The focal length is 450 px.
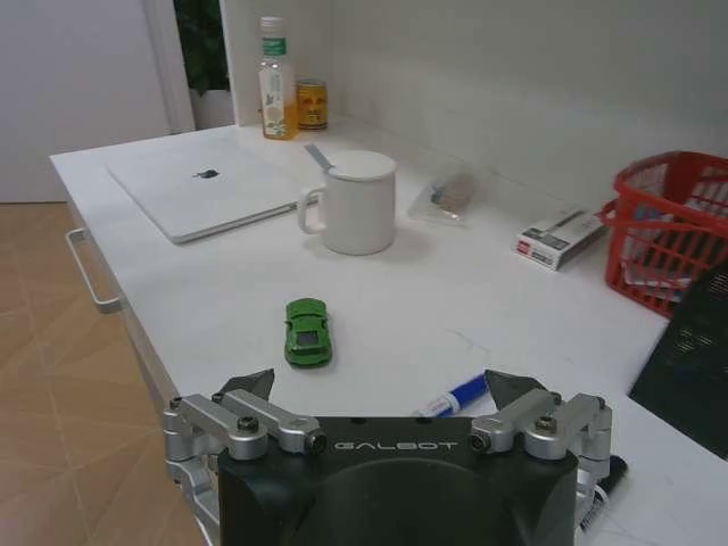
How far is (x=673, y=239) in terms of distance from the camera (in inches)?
15.79

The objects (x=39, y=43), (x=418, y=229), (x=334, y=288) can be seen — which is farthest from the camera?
(x=39, y=43)

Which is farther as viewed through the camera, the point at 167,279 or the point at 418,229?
the point at 418,229

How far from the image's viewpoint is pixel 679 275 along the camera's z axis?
40.9cm

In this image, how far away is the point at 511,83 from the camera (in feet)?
2.19

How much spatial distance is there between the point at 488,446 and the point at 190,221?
51.4 centimetres

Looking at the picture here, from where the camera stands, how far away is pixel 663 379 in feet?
1.08

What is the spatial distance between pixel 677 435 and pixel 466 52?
61.6cm

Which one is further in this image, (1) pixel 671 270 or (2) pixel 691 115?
(2) pixel 691 115

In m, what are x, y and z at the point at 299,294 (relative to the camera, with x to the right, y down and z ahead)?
(-0.060, 0.018, 0.457)

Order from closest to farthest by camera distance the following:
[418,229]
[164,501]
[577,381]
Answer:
[577,381] < [418,229] < [164,501]

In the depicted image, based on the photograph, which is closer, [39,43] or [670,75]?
[670,75]

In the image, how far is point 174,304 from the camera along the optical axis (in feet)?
1.43

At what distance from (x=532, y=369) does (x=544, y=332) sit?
0.05 m

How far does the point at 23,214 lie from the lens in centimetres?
217.4

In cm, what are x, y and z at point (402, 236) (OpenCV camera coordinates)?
(5.5, -5.1, 56.2)

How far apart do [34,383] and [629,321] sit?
5.037 feet

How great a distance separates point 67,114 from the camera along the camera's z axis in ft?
6.74

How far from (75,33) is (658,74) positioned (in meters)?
2.25

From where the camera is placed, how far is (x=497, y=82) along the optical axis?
0.68m

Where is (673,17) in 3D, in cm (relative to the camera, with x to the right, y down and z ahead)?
(34.8, -28.6, 48.7)

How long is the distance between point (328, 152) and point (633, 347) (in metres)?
0.58

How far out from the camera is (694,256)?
0.39 metres
